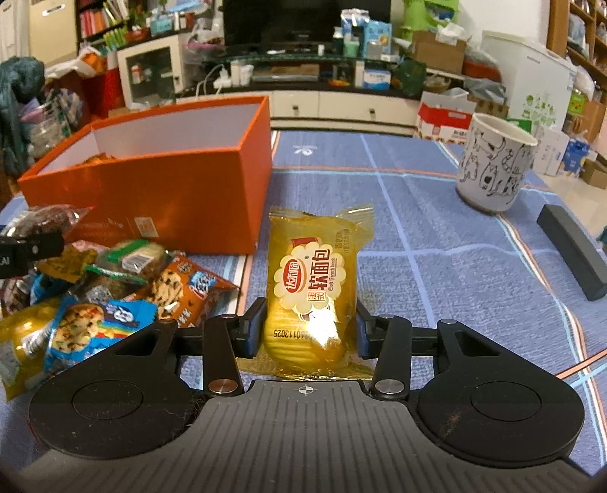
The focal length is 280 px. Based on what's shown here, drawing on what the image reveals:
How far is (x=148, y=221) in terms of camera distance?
22.2 centimetres

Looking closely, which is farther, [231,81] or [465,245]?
[231,81]

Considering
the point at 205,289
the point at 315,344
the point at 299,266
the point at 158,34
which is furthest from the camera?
the point at 158,34

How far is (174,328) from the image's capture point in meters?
0.081

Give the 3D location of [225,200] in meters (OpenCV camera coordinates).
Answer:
(-0.065, -0.029, 0.212)

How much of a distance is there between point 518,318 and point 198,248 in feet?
0.981

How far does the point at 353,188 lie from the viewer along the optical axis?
34.4 centimetres

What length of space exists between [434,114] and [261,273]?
4.385 feet

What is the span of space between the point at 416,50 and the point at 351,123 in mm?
597

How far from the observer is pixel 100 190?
0.198 meters

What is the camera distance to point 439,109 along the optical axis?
3.914ft

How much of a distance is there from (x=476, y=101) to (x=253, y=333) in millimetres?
1663

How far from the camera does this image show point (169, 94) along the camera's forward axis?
1476mm

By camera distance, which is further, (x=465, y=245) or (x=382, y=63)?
(x=382, y=63)

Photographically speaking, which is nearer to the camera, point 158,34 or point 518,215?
point 518,215

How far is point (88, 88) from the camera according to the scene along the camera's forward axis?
1161 millimetres

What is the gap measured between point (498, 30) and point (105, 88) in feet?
8.854

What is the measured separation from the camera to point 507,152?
251 millimetres

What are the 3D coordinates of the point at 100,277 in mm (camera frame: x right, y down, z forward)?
(-176, 33, 189)

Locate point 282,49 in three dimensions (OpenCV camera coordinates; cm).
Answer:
(-15.8, -107.9, 135.9)

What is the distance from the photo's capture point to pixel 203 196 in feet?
0.685

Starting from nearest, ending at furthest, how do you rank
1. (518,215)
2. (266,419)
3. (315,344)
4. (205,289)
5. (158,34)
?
(266,419) → (315,344) → (205,289) → (518,215) → (158,34)
